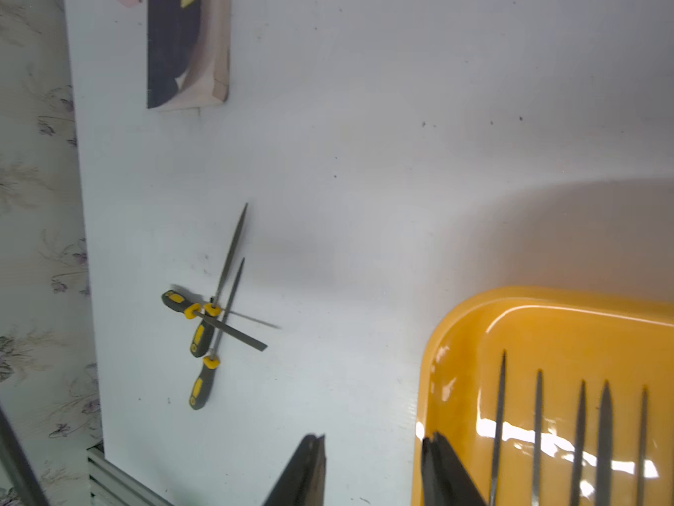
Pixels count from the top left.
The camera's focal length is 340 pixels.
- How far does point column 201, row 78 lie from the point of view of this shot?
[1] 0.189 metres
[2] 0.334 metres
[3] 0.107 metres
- 2
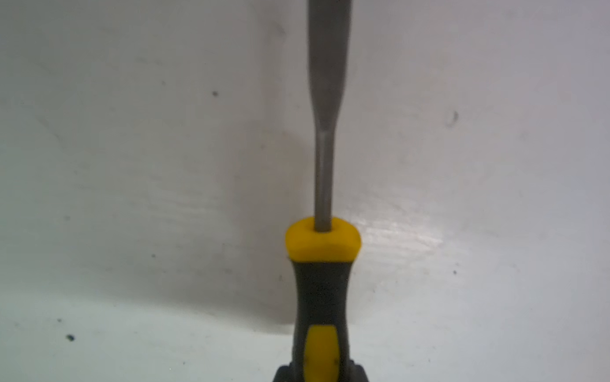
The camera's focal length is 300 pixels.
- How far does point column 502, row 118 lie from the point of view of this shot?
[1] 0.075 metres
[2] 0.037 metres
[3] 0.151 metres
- 1
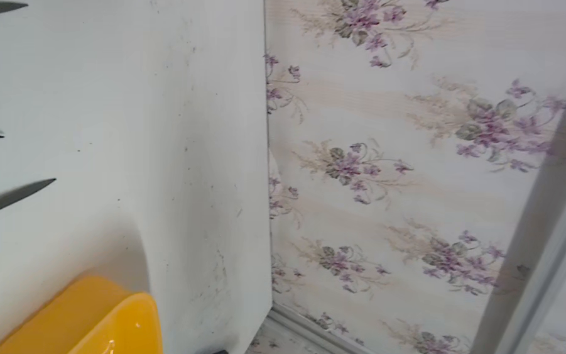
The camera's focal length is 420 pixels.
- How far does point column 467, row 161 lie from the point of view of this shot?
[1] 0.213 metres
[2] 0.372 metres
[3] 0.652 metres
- 3
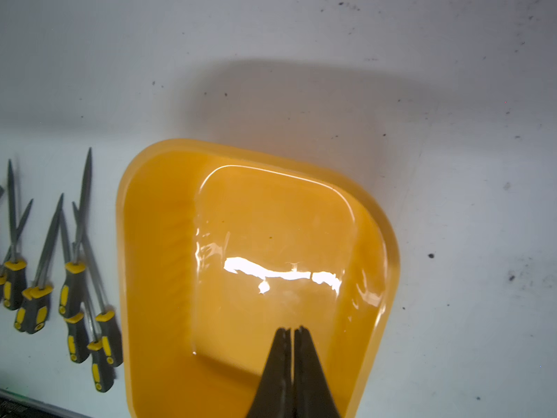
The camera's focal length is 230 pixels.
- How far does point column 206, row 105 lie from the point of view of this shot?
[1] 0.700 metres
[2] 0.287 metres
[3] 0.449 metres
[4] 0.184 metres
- 4
